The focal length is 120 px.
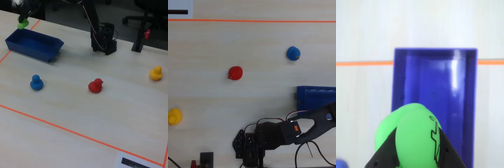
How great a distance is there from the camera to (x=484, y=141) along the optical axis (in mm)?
204

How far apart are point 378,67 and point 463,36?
179 mm

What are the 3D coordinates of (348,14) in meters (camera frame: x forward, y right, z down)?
(0.285, -0.171, -0.166)

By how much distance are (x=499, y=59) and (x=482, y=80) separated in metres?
0.047

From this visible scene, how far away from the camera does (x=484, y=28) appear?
0.803 feet

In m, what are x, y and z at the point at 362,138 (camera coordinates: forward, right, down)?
(0.235, -0.119, 0.113)

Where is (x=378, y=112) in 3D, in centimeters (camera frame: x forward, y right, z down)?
(24.2, -8.7, 5.9)

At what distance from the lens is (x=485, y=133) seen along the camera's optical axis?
0.207 metres

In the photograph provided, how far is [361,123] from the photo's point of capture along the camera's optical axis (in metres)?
0.242

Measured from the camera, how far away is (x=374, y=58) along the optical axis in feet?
0.851

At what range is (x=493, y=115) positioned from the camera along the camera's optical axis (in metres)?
0.212

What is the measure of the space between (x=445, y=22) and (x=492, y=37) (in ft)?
0.293

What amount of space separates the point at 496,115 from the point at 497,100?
24 millimetres

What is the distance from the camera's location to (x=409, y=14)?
0.265 meters

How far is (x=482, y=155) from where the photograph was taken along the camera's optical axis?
0.654 feet

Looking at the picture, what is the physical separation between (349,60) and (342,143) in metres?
0.184

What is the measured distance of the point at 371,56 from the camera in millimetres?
261

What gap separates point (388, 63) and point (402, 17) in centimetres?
10.2
